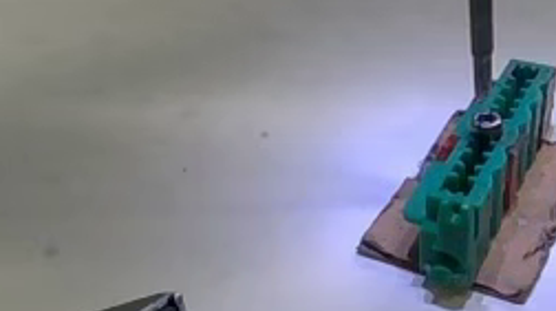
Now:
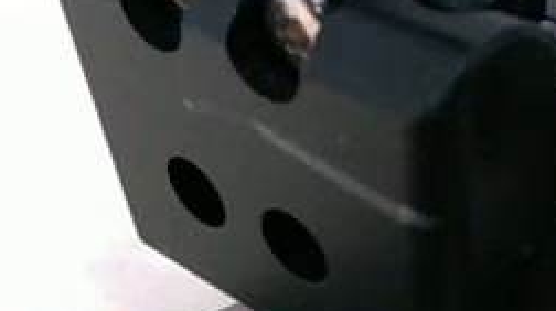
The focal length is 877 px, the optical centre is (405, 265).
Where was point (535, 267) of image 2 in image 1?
out of view
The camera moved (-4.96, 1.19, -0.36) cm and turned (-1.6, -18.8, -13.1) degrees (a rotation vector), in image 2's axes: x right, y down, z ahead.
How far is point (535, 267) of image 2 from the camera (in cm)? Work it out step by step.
In image 1: out of view, so can't triangulate
Estimated depth ≈ 6.0 cm
